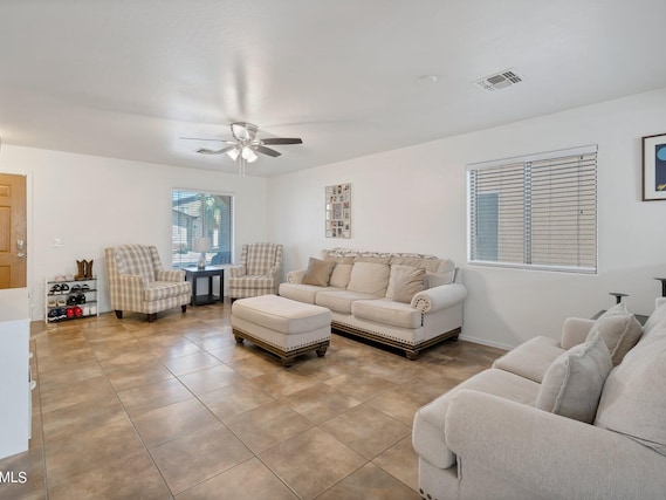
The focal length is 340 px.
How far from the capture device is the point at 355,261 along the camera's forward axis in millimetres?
4927

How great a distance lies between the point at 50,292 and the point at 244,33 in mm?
4557

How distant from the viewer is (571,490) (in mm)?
1080

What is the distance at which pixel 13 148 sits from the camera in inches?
169

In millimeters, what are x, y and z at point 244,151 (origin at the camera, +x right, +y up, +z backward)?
(-979, 1076, -3684)

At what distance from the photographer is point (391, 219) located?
4.85 meters

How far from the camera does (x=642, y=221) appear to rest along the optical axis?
3.02 meters

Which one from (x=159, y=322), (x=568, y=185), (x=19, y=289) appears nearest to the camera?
(x=19, y=289)

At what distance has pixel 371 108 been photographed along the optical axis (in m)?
3.20

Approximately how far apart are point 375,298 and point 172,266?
3708 mm

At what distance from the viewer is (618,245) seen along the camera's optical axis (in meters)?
3.14

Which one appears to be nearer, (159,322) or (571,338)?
(571,338)

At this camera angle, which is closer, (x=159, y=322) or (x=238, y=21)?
(x=238, y=21)

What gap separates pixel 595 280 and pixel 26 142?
6583mm

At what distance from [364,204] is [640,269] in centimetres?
317

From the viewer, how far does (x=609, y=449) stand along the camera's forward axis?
1.08 metres

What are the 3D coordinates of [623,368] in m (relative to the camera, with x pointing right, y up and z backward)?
(1.09, -0.44, -1.33)

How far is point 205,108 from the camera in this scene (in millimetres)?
3072

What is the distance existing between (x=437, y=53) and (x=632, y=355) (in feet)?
6.44

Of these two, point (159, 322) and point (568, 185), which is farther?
point (159, 322)

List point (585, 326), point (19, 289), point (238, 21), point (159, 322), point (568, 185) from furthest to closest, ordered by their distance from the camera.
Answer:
point (159, 322) → point (568, 185) → point (19, 289) → point (585, 326) → point (238, 21)

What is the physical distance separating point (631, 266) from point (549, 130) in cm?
146

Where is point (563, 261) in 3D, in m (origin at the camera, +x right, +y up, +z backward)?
(2.30, -0.12, -3.53)
